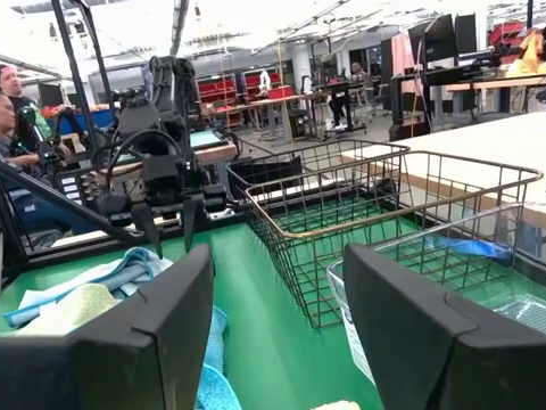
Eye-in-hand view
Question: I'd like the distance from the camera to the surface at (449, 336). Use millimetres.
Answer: 63 millimetres.

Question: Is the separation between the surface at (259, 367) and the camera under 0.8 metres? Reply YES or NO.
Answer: YES.

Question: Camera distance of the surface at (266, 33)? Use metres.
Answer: 5.017 metres.

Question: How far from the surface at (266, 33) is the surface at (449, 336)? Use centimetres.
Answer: 549.0 centimetres.

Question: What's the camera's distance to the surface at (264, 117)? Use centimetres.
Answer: 540.7 centimetres.

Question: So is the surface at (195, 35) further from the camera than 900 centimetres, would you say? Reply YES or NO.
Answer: NO.

